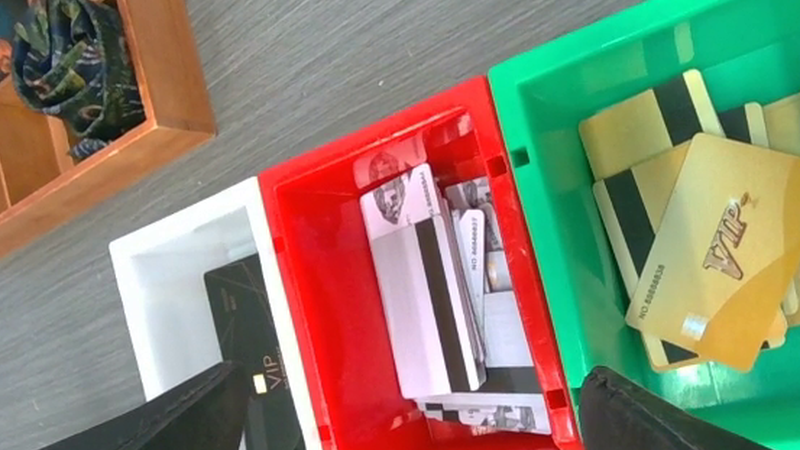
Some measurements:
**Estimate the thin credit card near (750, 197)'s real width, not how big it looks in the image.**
roughly 5.2 cm

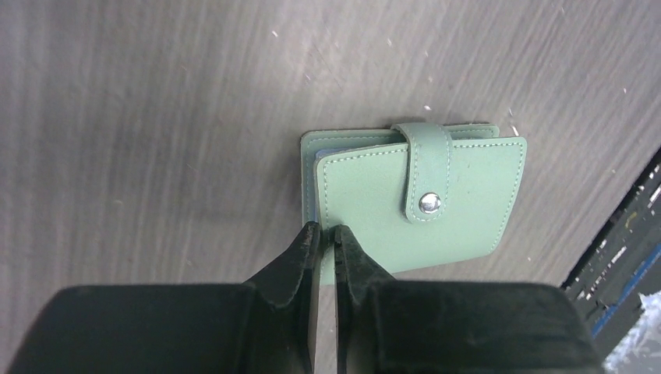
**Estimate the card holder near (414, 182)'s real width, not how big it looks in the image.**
roughly 10.4 cm

